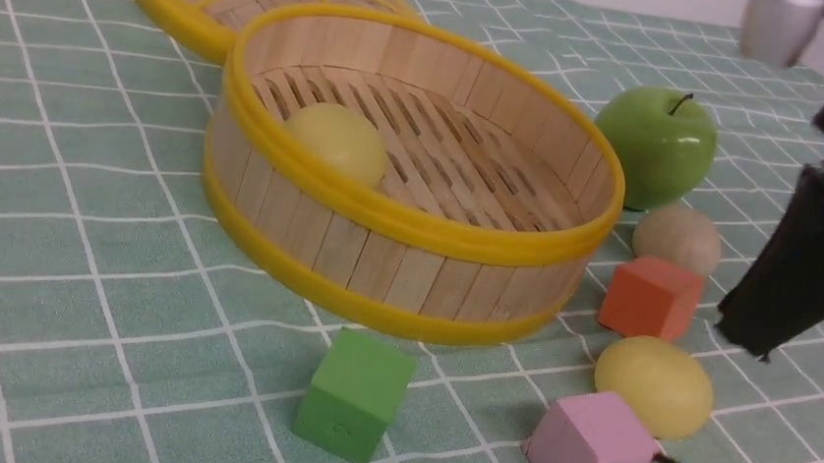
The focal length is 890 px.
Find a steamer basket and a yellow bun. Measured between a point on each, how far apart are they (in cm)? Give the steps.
Steamer basket: at (441, 258), depth ≈ 38.9 cm
Yellow bun: at (647, 371), depth ≈ 40.7 cm
Difference across the image ≈ 10.9 cm
Depth difference = 40.7 - 38.9 = 1.8 cm
Total distance = sqrt(difference across the image^2 + depth difference^2) = sqrt(10.9^2 + 1.8^2) = 11.0 cm
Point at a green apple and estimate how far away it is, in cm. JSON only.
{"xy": [656, 125], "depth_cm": 54.0}
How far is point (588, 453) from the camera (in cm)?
35.3
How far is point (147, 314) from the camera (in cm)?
37.5
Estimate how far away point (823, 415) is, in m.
0.49
